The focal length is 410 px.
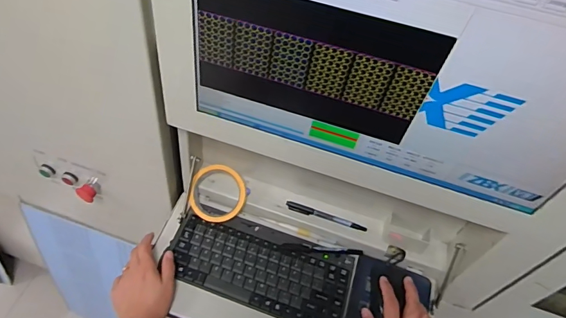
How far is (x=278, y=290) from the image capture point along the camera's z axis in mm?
660

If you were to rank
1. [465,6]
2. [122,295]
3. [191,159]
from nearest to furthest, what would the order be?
[465,6]
[122,295]
[191,159]

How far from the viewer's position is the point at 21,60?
1.150m

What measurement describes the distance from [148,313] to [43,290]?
107.7 cm

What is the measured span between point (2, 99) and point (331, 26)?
1.023m

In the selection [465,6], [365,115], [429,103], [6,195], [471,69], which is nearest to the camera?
[465,6]

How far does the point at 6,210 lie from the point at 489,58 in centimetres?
151.8

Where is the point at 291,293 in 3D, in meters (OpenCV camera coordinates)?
(0.012, 0.209, 0.659)

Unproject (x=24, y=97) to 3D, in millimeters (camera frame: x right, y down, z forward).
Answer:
(-783, -184, 1192)

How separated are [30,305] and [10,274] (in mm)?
138

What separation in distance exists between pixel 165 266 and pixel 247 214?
0.539 ft

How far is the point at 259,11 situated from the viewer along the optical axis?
69.2 cm

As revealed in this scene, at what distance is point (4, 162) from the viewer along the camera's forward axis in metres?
1.259

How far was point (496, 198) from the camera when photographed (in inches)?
19.57

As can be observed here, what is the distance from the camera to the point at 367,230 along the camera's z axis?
0.708 metres

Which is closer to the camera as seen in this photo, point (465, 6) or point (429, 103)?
point (465, 6)

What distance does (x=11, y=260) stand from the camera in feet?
4.655

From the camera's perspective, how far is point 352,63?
405 millimetres

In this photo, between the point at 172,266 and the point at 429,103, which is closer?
the point at 429,103

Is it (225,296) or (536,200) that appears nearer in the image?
(536,200)

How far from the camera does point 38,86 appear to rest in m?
1.233

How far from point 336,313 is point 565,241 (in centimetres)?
31.6

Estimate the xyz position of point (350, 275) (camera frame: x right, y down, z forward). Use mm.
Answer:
(107, 186, 681)
